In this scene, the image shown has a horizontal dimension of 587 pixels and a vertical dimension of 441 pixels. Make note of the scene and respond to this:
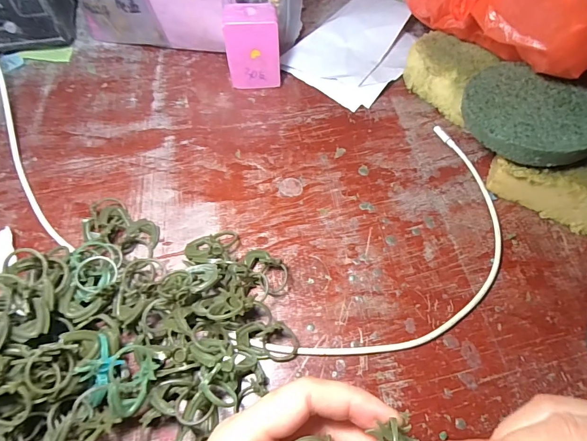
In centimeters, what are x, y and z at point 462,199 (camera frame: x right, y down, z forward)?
(14.6, -1.8, 31.2)

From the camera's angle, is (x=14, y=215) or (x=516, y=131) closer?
(x=516, y=131)

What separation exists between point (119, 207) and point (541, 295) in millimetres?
328

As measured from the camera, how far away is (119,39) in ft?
1.341

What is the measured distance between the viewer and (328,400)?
0.173 metres

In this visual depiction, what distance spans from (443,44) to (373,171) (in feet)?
0.505

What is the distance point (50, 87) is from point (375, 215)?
1.122 feet

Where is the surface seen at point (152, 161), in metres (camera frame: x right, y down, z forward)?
(-0.123, -0.051, 0.331)

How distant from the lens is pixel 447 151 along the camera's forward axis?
342 millimetres

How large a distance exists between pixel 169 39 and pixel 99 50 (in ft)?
0.261

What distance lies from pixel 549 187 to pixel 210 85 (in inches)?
12.71

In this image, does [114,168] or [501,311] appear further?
[114,168]

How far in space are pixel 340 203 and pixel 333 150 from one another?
60mm

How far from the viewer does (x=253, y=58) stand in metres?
0.355

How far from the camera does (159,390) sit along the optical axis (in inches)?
8.45

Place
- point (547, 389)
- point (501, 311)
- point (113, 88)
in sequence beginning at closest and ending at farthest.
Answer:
point (547, 389)
point (501, 311)
point (113, 88)

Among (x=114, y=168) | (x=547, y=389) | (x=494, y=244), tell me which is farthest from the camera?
(x=114, y=168)

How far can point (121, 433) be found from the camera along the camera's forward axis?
220 millimetres

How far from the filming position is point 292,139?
34.7cm

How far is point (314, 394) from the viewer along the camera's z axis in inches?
6.86

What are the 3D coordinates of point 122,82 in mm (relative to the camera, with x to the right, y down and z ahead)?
(-172, -139, 387)

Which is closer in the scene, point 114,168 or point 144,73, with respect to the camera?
point 114,168

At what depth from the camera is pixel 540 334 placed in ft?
0.818
